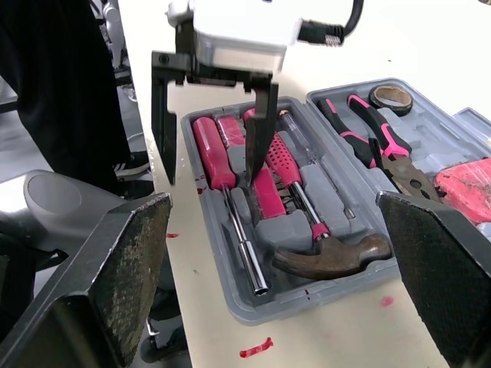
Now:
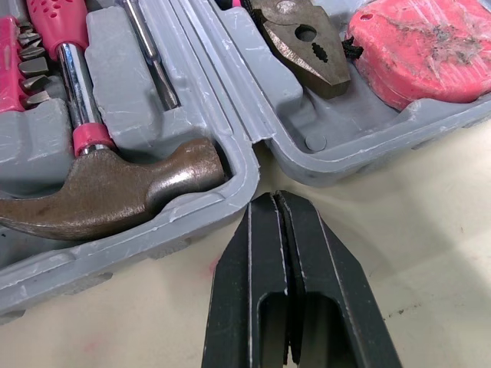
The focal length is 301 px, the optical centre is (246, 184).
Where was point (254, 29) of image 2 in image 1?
[388, 180]
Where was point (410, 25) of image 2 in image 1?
[472, 183]
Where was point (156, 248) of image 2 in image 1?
[369, 283]
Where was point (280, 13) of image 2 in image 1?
[399, 172]
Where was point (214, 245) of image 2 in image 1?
[383, 290]
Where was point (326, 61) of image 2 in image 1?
[429, 199]
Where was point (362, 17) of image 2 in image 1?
[443, 176]
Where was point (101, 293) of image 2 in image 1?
[329, 309]
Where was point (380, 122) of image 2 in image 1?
hidden
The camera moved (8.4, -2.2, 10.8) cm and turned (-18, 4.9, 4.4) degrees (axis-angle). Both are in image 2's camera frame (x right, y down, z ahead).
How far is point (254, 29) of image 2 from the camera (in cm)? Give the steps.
Same point in image 1: (388, 180)
Lens distortion: small
With the camera's turn undone = (388, 180) rotated by (18, -4.9, -4.4) degrees = (361, 73)
Parallax in x = 361 - 254 = 107 px
Pixels from centre = 361 - 246 = 115 px
Depth = (focal length · move right - pixels from centre · move ahead) / parallax = (301 · 8.4 - 115 · 10.8) / 107 = (2528.4 - 1242) / 107 = 1286.4 / 107 = 12.0 cm
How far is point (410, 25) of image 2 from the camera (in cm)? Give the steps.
Same point in image 1: (472, 183)
Lens distortion: small
With the camera's turn undone = (472, 183) rotated by (18, -4.9, -4.4) degrees = (441, 71)
Parallax in y = 71 - 25 = 46 px
Pixels from centre = 71 - 184 = -113 px
Depth = (focal length · move down - pixels from centre · move ahead) / parallax = (301 · (-2.2) - (-113) · 10.8) / 46 = (-662.2 - (-1220.4)) / 46 = 558.2 / 46 = 12.1 cm
